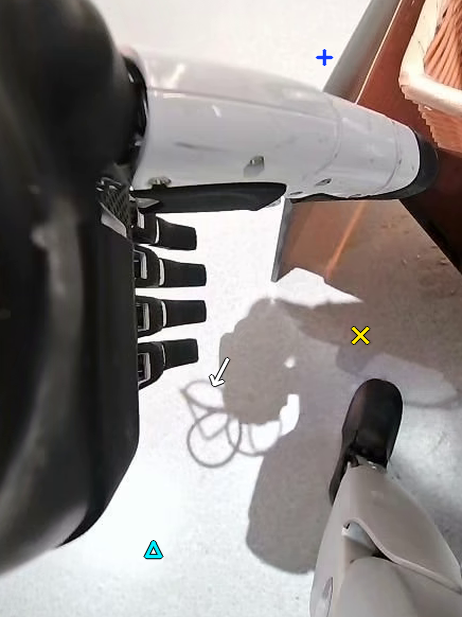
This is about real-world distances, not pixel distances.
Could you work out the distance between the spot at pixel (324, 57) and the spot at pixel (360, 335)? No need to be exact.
53 cm

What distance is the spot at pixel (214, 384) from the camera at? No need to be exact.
50 cm

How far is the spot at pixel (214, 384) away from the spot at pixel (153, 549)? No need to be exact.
22 cm

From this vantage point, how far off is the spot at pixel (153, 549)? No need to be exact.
46 cm

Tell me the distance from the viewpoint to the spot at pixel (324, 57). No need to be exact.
63 cm

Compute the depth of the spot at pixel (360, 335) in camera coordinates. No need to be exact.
47 cm

